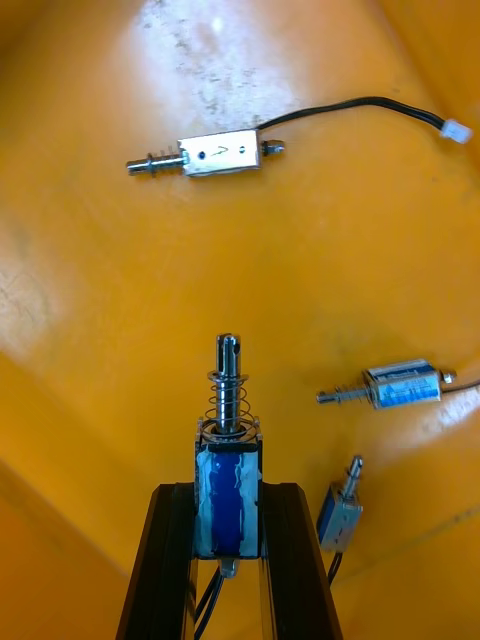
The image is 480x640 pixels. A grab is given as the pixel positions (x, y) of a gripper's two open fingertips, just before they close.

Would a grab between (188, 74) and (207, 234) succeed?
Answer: Yes

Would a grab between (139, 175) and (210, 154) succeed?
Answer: No

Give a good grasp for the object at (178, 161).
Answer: [[200, 107], [209, 204]]

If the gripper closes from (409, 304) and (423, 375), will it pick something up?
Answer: No

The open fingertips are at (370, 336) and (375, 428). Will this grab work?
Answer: Yes

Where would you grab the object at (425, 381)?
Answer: [[367, 349], [376, 416]]

